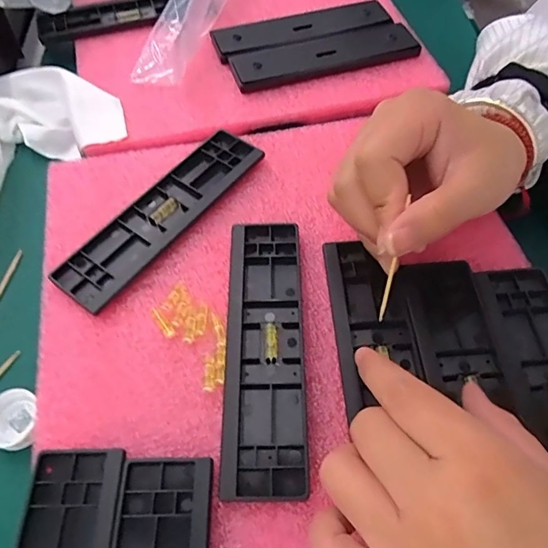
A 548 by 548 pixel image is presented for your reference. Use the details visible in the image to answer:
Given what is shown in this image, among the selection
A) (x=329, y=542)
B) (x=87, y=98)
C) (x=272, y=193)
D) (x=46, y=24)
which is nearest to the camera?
(x=329, y=542)

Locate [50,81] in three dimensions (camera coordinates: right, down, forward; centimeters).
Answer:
(-18.5, -16.0, 38.5)

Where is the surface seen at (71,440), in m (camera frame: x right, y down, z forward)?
(-0.103, 0.084, 0.235)

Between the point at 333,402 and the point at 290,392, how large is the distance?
0.076 ft

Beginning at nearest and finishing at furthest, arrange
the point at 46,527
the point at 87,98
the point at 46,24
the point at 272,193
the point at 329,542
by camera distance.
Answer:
the point at 329,542
the point at 46,527
the point at 272,193
the point at 87,98
the point at 46,24

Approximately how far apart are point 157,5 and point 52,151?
183mm

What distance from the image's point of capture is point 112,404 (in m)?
0.24

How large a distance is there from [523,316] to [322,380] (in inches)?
4.79

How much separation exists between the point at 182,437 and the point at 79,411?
0.186ft

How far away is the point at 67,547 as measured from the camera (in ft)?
0.68

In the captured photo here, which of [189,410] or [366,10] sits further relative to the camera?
[366,10]

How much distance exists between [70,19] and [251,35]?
0.17 m

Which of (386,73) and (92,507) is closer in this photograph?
(92,507)

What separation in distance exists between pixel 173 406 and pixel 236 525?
0.215ft

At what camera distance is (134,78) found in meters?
0.38

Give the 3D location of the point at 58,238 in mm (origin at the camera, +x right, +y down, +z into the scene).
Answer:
(-139, -23, 300)

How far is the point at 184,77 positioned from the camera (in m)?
0.38

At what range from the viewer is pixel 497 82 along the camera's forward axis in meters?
0.30

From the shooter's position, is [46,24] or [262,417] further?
[46,24]

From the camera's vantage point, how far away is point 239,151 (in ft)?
1.09

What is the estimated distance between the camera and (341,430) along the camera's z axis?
236mm

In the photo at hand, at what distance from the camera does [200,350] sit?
26.0 centimetres

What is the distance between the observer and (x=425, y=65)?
392 mm
